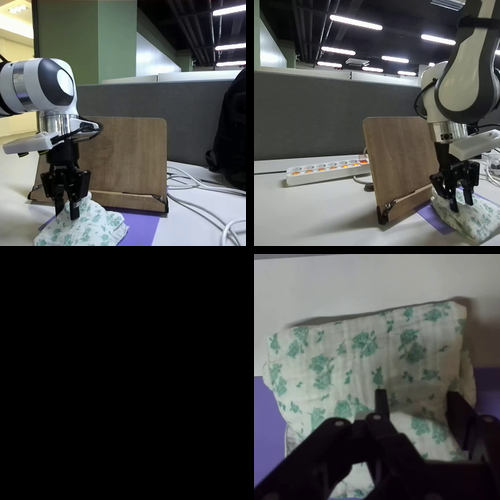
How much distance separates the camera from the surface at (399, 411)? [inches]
6.7 inches.
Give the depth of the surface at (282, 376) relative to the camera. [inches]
7.6 inches.
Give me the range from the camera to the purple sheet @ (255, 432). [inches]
10.0 inches.
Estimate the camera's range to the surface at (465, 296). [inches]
7.6 inches.
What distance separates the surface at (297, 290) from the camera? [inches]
8.5 inches.
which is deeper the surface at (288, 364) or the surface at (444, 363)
The surface at (288, 364).
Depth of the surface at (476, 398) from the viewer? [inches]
8.0 inches.
